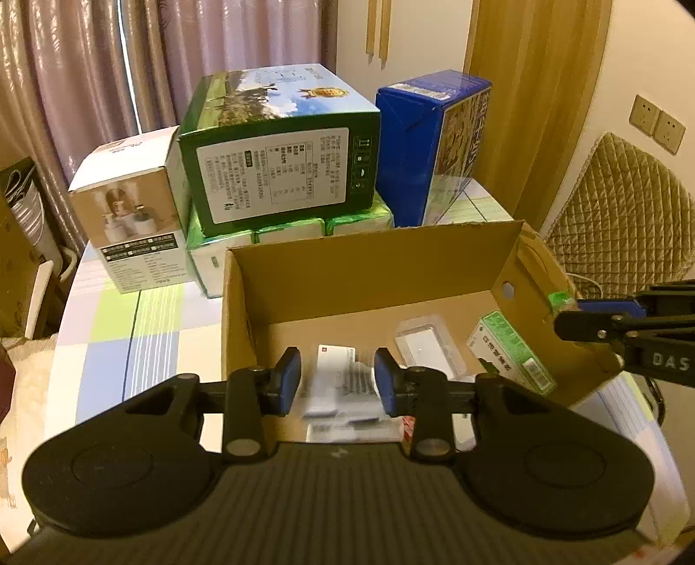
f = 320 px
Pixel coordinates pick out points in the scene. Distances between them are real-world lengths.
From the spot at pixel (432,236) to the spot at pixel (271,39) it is 46 inches.
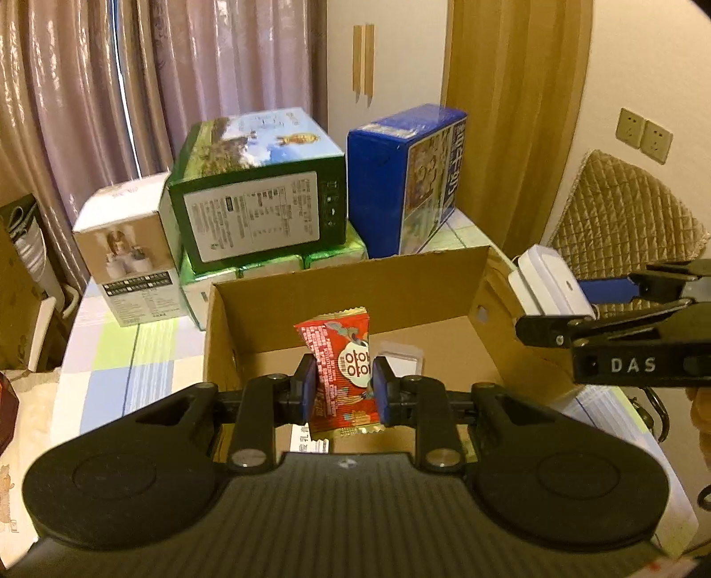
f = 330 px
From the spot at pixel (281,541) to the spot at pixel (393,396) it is 3 inches.
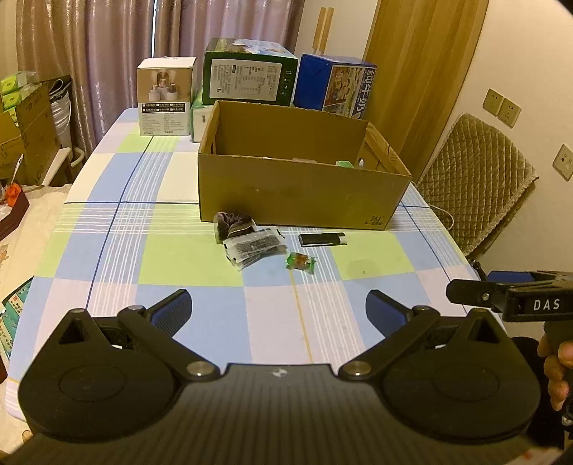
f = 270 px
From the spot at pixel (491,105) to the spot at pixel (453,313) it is 34 inches.
